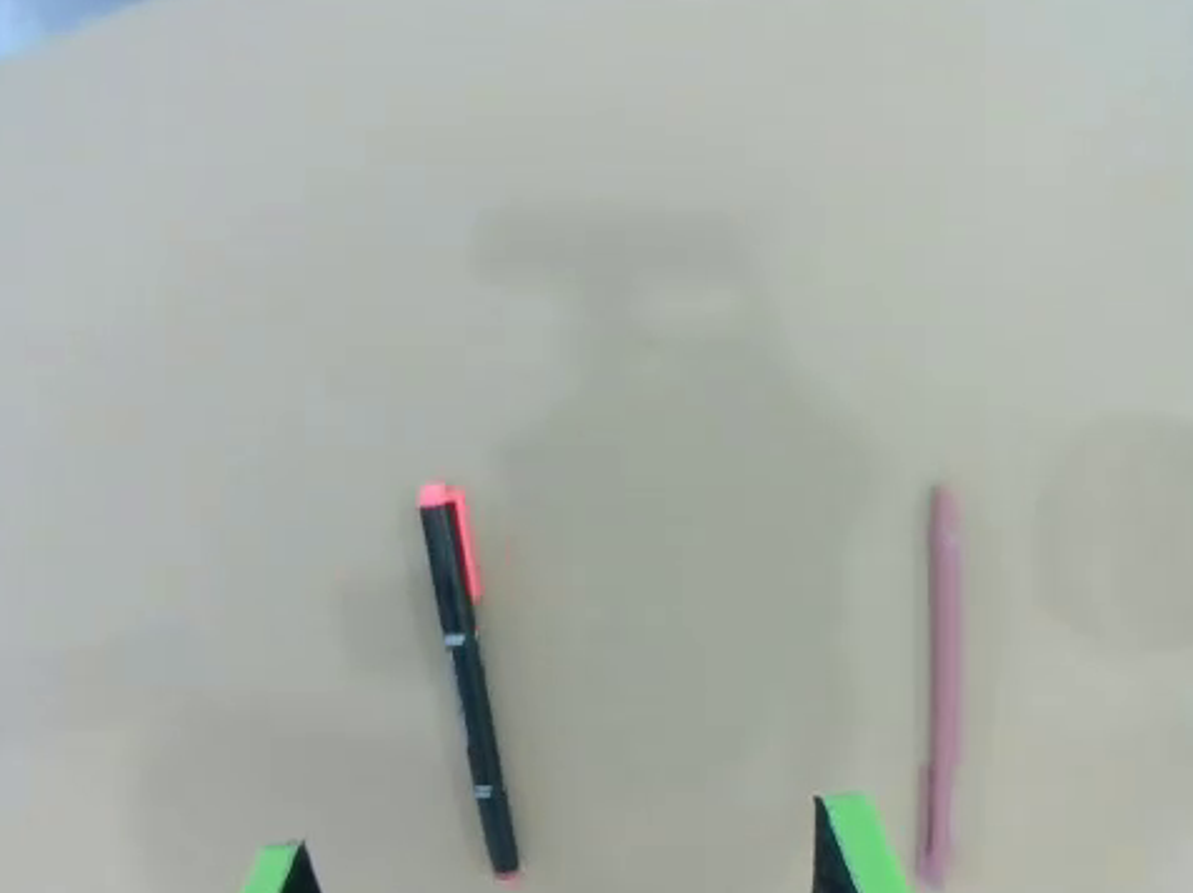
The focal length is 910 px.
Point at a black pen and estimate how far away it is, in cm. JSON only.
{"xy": [441, 504], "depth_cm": 27.6}
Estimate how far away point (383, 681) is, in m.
0.300
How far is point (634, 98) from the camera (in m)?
0.260
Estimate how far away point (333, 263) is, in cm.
27.6
